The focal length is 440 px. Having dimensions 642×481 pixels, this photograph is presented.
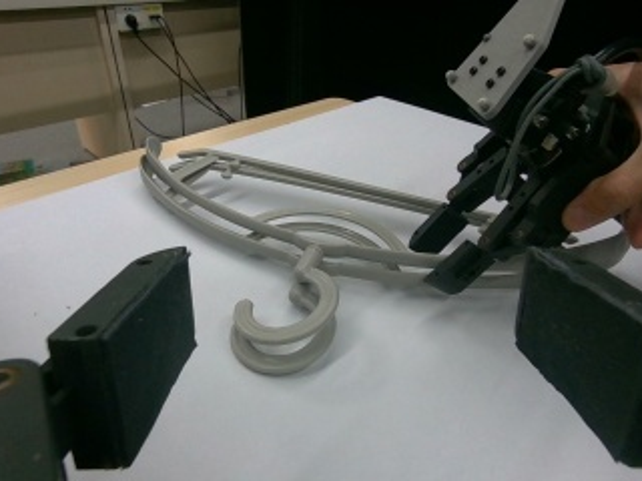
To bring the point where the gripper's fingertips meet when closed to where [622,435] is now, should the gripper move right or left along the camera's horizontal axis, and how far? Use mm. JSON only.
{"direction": "right", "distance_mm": 40}

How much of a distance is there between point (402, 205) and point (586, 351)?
29.4 cm

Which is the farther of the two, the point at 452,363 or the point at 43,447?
the point at 452,363

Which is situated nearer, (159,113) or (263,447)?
(263,447)

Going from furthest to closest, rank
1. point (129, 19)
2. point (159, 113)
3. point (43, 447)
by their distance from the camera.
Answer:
point (159, 113) > point (129, 19) > point (43, 447)

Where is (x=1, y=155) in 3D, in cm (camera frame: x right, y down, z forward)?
(-140.7, -37.5, 189.7)

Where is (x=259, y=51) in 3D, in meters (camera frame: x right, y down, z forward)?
(-0.201, -0.622, 1.424)

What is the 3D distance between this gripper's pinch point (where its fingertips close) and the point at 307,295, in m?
0.17

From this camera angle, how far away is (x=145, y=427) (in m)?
0.08

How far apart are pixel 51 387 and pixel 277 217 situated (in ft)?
1.01

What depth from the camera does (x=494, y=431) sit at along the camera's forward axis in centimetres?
22.3

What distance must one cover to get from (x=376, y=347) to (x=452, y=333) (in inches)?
2.06

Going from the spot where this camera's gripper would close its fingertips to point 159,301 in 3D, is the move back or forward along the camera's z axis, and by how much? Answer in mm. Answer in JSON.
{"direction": "back", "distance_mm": 32}

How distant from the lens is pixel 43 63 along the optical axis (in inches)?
53.77

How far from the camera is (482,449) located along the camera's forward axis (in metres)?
0.21

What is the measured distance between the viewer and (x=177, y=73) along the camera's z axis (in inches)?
64.90

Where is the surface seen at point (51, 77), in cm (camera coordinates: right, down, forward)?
(-87.3, -52.9, 139.8)

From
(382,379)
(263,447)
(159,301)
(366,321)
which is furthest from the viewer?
(366,321)

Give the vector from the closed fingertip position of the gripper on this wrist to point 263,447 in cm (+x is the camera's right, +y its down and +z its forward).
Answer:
(-3.8, 9.4, 9.9)

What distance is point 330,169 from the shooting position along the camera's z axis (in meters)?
0.47

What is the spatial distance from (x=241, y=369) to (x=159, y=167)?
22.2 cm

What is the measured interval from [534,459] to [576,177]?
0.470ft

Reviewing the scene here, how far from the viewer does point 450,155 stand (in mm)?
511

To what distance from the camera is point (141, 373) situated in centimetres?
7.4

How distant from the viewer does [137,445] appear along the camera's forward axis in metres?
0.07

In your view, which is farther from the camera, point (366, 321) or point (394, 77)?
point (394, 77)

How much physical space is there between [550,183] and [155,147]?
342 millimetres
